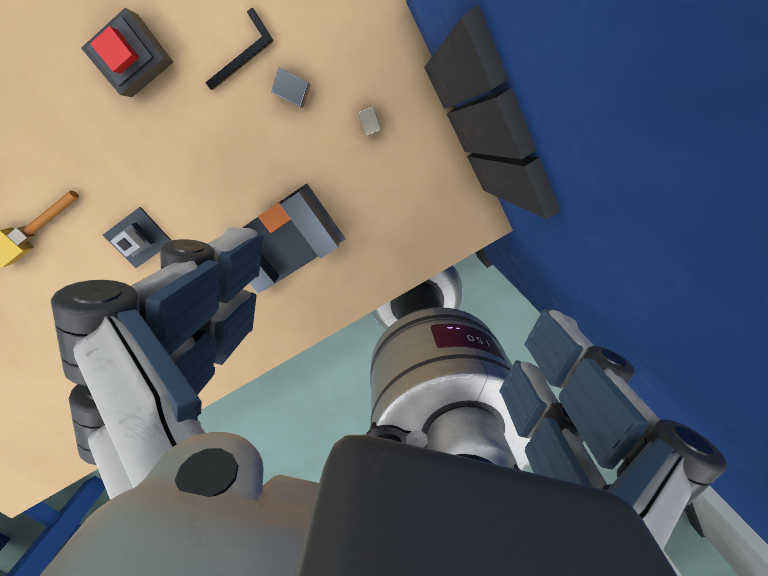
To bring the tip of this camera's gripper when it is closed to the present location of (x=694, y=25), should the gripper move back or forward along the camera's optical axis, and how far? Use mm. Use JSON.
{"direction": "forward", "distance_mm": 23}

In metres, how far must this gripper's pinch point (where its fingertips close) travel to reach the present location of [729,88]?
0.211

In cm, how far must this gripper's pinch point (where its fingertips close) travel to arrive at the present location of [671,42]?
22.2

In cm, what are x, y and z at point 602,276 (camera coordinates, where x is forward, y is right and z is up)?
(44.2, 28.8, 1.5)

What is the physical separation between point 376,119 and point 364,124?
0.024 meters

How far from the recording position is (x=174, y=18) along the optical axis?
22.67 inches

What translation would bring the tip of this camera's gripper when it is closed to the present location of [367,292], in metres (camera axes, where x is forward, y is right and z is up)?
(0.649, -0.043, 0.003)

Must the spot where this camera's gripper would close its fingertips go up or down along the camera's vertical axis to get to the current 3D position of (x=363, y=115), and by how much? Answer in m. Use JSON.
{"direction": "up", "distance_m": 0.334}

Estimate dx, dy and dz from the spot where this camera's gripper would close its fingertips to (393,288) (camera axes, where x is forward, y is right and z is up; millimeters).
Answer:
(648, 19, 13)

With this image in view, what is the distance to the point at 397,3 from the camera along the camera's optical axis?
1.900ft

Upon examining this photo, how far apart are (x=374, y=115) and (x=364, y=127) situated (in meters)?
0.028

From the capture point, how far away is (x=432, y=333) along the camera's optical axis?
0.718 m

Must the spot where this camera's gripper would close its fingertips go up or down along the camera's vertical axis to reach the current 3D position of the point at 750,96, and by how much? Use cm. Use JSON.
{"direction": "up", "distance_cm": 10.8}

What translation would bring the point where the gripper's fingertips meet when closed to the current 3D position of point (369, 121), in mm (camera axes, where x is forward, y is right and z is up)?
(479, -31, 325)

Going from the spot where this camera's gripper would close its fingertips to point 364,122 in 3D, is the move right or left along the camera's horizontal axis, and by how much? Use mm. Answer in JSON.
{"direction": "left", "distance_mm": 40}

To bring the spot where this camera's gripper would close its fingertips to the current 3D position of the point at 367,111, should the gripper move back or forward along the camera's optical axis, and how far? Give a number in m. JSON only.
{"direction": "forward", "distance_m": 0.472}

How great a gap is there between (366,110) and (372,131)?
0.121ft

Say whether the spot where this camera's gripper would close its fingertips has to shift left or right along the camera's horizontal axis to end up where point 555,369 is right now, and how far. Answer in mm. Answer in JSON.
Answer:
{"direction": "right", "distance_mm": 60}

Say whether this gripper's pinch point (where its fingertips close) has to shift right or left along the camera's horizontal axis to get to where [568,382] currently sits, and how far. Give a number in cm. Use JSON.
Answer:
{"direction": "right", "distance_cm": 6.0}

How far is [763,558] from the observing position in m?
1.680
